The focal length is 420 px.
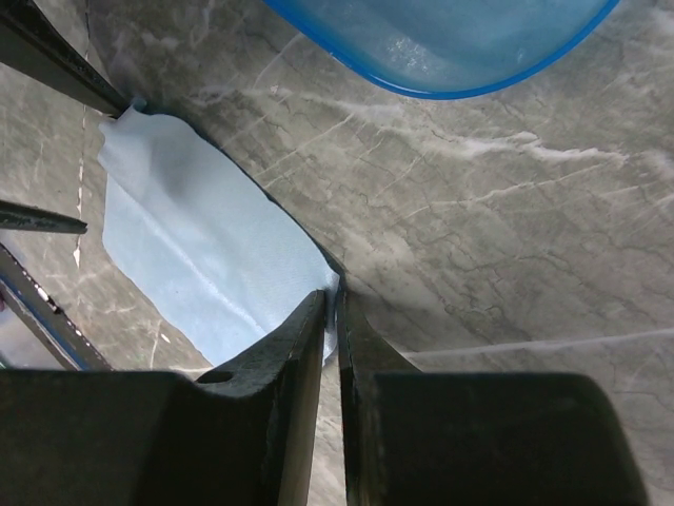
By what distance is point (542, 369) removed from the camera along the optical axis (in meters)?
0.119

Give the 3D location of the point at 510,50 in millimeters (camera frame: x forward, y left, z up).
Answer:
(86, -35, 42)

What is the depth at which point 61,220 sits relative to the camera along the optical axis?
147 millimetres

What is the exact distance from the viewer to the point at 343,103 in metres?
0.114

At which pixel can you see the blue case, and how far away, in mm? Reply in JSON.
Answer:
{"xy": [453, 42], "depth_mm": 92}

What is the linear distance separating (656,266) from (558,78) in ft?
0.153

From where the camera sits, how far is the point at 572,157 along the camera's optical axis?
90 mm

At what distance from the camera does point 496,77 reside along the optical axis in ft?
0.295

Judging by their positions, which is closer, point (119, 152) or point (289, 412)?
point (289, 412)

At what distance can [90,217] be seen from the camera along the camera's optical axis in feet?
0.785

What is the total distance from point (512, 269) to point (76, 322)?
0.373 m

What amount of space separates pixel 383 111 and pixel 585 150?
0.049 m

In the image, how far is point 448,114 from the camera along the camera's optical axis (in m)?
0.100

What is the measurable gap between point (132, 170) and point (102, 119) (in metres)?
0.026

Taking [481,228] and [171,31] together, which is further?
[171,31]

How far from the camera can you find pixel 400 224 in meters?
0.122

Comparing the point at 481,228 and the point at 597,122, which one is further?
the point at 481,228

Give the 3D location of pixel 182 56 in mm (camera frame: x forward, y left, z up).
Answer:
(139, 55, 66)
